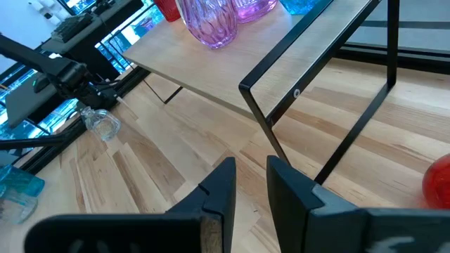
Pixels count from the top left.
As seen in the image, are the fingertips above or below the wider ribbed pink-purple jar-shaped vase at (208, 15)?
Below
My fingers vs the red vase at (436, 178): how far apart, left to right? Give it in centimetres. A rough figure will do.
Right by 17 centimetres
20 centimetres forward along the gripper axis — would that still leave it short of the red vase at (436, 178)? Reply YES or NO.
NO
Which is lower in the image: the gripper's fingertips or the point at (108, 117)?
The gripper's fingertips
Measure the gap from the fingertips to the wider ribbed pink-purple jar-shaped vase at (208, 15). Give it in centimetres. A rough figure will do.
About 19 centimetres
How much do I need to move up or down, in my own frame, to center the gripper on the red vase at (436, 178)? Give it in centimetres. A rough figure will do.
Down by 5 centimetres
